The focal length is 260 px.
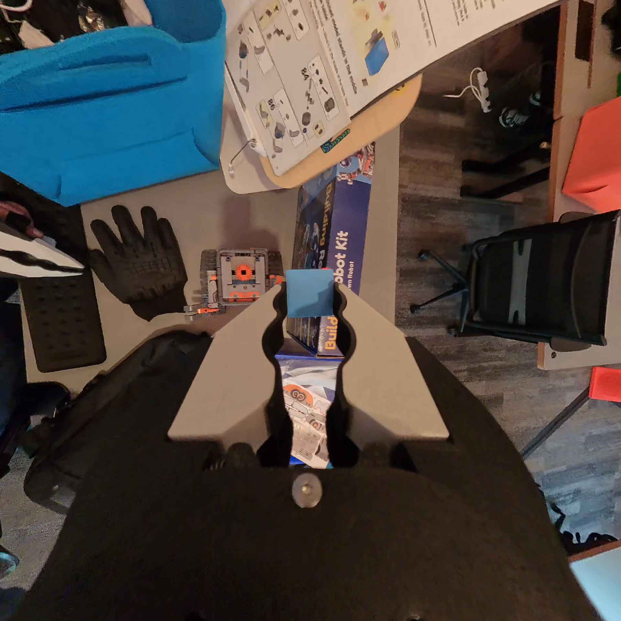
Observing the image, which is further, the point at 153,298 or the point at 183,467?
the point at 153,298

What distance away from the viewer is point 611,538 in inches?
70.85

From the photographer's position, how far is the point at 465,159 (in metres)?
1.903

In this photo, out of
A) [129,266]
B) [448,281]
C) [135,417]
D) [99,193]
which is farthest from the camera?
[448,281]

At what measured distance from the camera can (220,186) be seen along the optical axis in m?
0.537

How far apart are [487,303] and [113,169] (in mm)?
1608

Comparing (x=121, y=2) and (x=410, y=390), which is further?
(x=121, y=2)

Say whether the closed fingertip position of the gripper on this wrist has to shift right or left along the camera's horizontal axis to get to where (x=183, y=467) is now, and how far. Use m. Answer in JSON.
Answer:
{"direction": "left", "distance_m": 0.028}

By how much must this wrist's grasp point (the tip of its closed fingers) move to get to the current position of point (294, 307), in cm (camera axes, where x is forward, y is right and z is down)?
(-0.9, -0.9, 1.3)

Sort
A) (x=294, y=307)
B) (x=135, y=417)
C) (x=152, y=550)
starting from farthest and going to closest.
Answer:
(x=294, y=307) → (x=135, y=417) → (x=152, y=550)

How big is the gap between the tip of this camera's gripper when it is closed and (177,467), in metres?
0.112

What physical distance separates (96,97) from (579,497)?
405.7 centimetres

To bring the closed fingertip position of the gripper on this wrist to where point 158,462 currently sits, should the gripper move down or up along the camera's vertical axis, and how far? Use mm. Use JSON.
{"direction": "down", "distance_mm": 48}

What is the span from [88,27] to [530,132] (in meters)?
2.683

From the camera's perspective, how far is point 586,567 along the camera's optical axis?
1388 millimetres

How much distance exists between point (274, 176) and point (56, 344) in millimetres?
489

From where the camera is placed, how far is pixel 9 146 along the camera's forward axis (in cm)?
29.2

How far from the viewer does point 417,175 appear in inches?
71.69

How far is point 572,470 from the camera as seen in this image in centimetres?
241.8

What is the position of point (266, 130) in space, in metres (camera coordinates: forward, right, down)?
(0.375, -0.064, -0.258)

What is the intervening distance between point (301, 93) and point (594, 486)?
13.160 feet

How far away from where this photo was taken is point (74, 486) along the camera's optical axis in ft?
1.398

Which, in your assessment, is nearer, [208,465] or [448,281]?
[208,465]

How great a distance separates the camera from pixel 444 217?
1895mm

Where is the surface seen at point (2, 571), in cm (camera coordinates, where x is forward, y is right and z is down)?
(41.8, -49.5, 42.0)

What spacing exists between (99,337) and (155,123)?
1.273ft

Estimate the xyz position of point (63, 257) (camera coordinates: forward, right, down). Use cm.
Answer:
(39.7, -37.7, -8.0)
